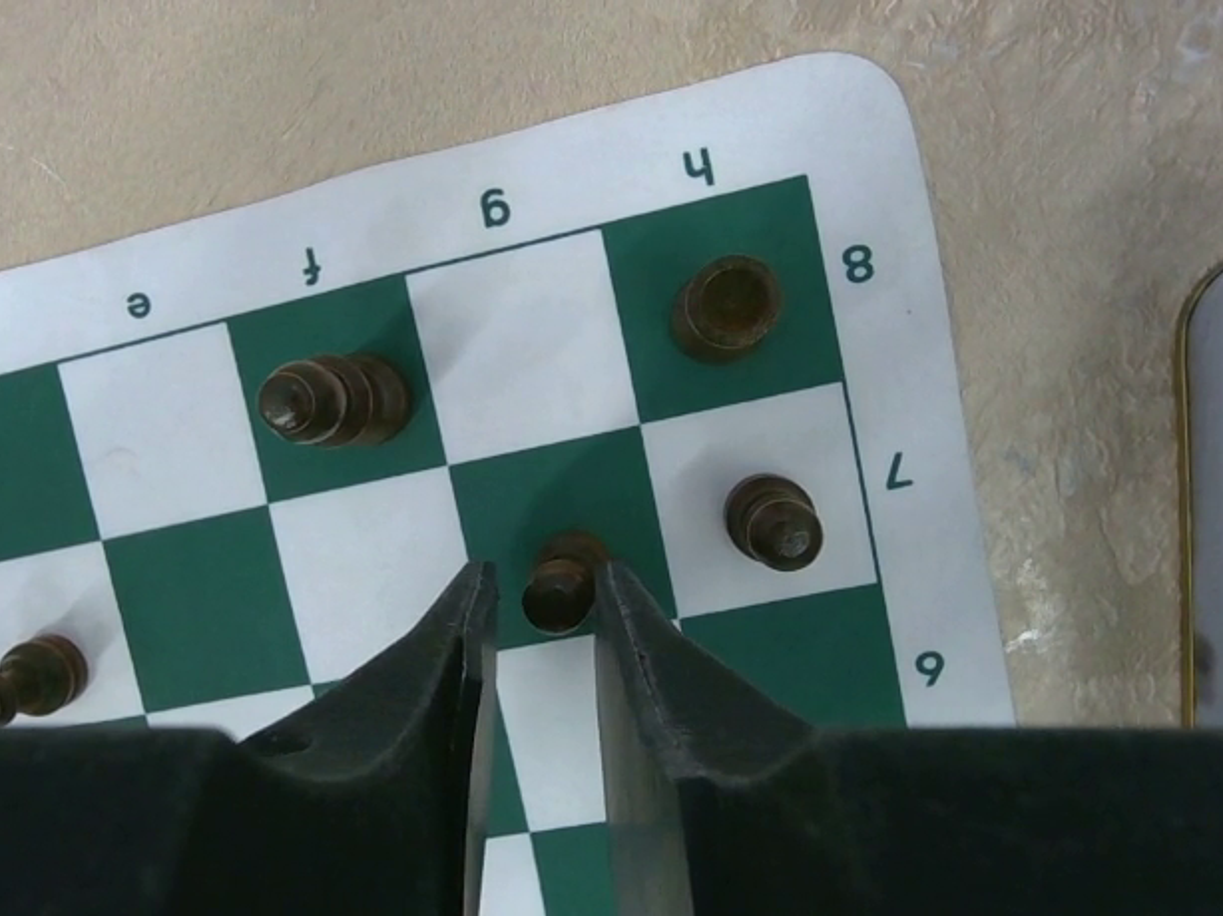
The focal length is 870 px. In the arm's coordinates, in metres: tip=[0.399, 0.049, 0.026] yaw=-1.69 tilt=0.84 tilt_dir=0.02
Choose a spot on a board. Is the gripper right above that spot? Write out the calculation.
Board: at (18, 399)
Spot straight below the gripper: (544, 580)
Offset right in the image ~ -0.110 m
Offset up in the image ~ 0.032 m
Image right, in the arm's axes = (cos(yaw), sin(yaw)) = (cos(-1.69), sin(-1.69)) = (-0.119, -0.993)
Image up, in the arm's axes = (-sin(yaw), cos(yaw)) = (0.993, -0.119)
Move = offset right * image right + offset up * image up = -0.110 * (-0.119, -0.993) + 0.032 * (0.993, -0.119) = (0.045, 0.105) m
New position = tip + move = (0.399, 0.049) + (0.045, 0.105) = (0.444, 0.154) m
Distance to move = sqrt(0.045**2 + 0.105**2) = 0.114 m
Lined up (within 0.02 m)? 0.114 >= 0.02, so no
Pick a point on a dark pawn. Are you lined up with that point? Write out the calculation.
Dark pawn: at (335, 397)
Spot straight below the gripper: (544, 580)
Offset right in the image ~ -0.029 m
Offset up in the image ~ 0.031 m
Image right, in the arm's axes = (cos(yaw), sin(yaw)) = (cos(-1.69), sin(-1.69)) = (-0.119, -0.993)
Image up, in the arm's axes = (-sin(yaw), cos(yaw)) = (0.993, -0.119)
Move = offset right * image right + offset up * image up = -0.029 * (-0.119, -0.993) + 0.031 * (0.993, -0.119) = (0.034, 0.025) m
New position = tip + move = (0.399, 0.049) + (0.034, 0.025) = (0.433, 0.074) m
Distance to move = sqrt(0.034**2 + 0.025**2) = 0.042 m
Lined up (within 0.02 m)? 0.042 >= 0.02, so no
